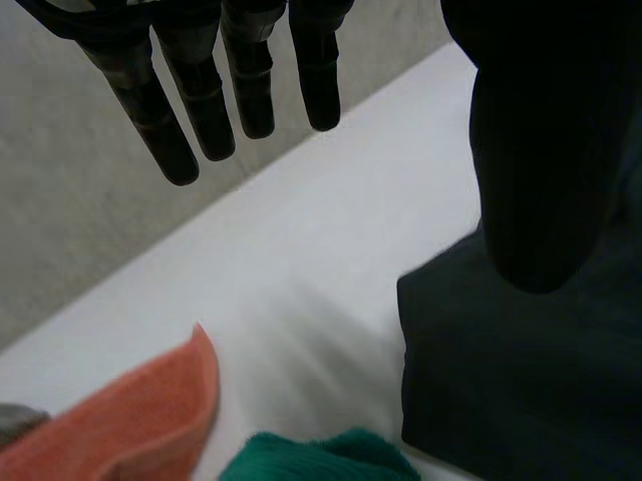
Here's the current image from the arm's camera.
the spot at [266, 142] depth from viewpoint	69.3 cm
the spot at [147, 426] depth	29.2 cm
the orange cloth near [131, 421] depth (from camera)	30.1 cm
farthest of the spot at [21, 318] and the spot at [171, 287]	the spot at [21, 318]
